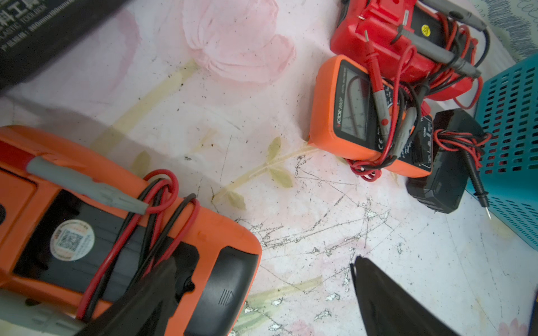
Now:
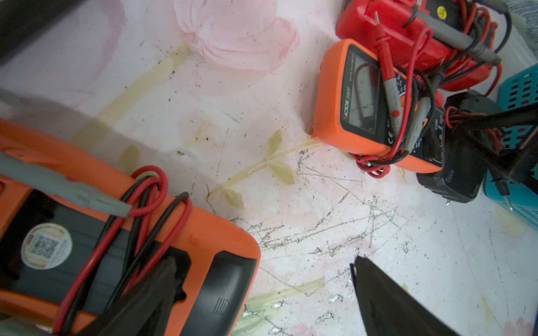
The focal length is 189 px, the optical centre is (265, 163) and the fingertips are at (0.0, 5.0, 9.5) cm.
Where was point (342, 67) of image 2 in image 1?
[335, 80]
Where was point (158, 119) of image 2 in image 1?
[167, 128]
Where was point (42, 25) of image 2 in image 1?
[67, 45]
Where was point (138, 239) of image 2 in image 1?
[152, 235]
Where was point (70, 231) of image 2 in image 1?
[93, 226]
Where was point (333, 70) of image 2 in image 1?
[327, 82]
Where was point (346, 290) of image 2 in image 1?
[342, 289]
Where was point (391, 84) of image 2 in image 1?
[380, 95]
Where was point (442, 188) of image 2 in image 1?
[430, 199]
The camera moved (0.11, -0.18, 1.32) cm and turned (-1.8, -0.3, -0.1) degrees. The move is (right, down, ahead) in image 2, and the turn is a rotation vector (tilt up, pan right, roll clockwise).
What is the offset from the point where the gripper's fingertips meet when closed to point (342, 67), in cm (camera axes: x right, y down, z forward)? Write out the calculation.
In image 1: (335, 80)
Lens distortion: small
With the camera's turn undone = (335, 80) rotated by (1.8, 0.3, 0.1) degrees = (337, 73)
Parallax in y = 73 - 67 = 6 px, too small to triangulate
Estimated depth ≈ 14.9 cm
Right of the camera ≈ 6.1 cm
Down from the camera ≈ -7.1 cm
Offset = (right, down, depth) - fingertips = (6.1, -7.1, 14.9) - (0.0, 5.0, 9.5) = (6.1, -12.1, 5.4) cm
Between the fingers? no
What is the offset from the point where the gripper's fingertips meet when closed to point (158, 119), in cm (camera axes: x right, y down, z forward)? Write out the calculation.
In image 1: (167, 128)
Lens distortion: small
With the camera's turn undone = (167, 128) rotated by (1.8, 0.3, 0.1) degrees = (168, 122)
Parallax in x = 168 - 158 = 10 px
Pixels from centre = 168 - 265 = -97 px
Depth = (focal length · move right - pixels from centre · move ahead) / parallax = (189 · 0.11 - (-97) · 1.32) / 10 = (20.79 - (-128.04)) / 10 = 148.83 / 10 = 14.9 cm
Right of the camera ≈ -8.5 cm
Down from the camera ≈ -3.2 cm
Offset = (right, down, depth) - fingertips = (-8.5, -3.2, 14.9) - (0.0, 5.0, 9.5) = (-8.5, -8.2, 5.4) cm
Between the fingers? no
